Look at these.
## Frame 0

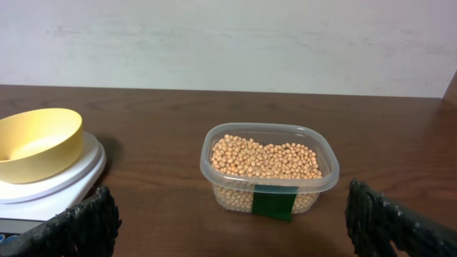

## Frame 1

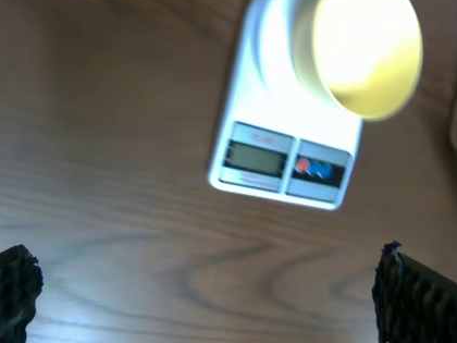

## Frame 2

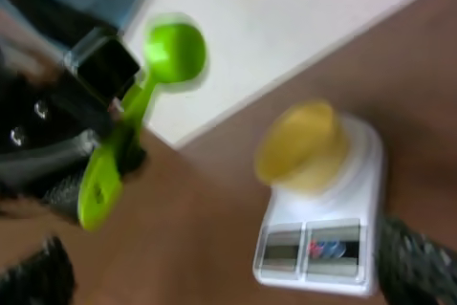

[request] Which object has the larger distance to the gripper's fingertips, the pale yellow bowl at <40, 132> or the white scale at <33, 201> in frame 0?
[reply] the pale yellow bowl
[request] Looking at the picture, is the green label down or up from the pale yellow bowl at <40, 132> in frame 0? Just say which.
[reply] down
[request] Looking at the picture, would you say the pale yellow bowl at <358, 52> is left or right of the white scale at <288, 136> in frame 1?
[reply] right
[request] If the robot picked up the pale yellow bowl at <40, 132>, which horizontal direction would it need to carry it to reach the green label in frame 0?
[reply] right
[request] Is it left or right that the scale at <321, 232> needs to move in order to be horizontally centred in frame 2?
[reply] left
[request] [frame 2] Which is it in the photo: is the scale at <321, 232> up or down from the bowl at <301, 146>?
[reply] down
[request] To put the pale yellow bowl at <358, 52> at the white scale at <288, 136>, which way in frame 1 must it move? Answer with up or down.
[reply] down
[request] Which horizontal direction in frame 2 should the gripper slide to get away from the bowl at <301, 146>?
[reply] left
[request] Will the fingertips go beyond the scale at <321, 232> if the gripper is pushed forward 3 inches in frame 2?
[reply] no
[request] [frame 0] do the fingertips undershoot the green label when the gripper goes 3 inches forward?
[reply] yes
